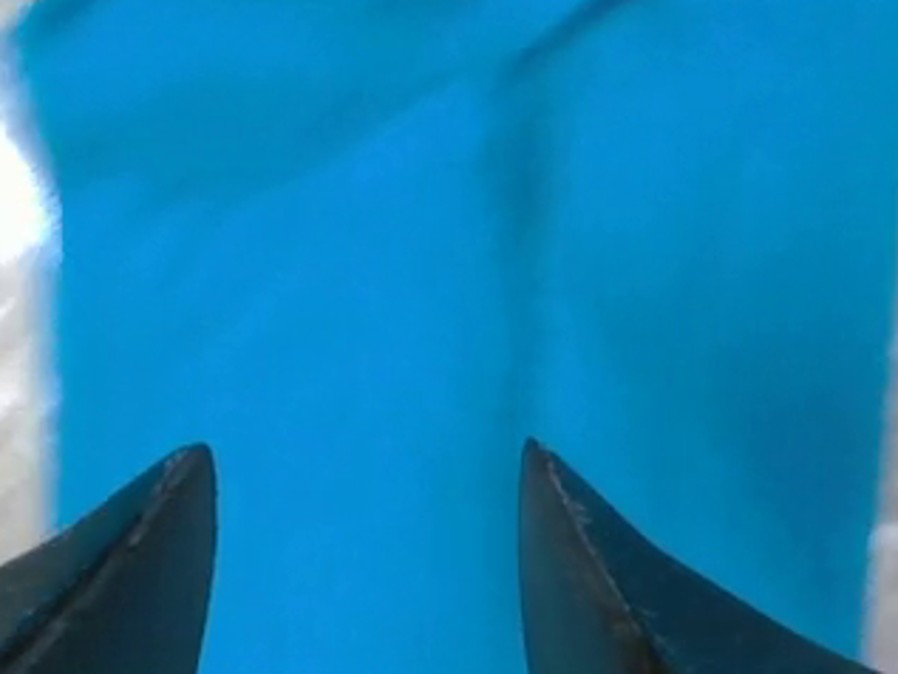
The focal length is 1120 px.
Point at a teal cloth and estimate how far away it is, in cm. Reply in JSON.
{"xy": [465, 58], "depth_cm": 24.8}
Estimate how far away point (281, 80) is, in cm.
25.2
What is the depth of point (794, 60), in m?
0.24
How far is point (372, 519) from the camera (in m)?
0.27
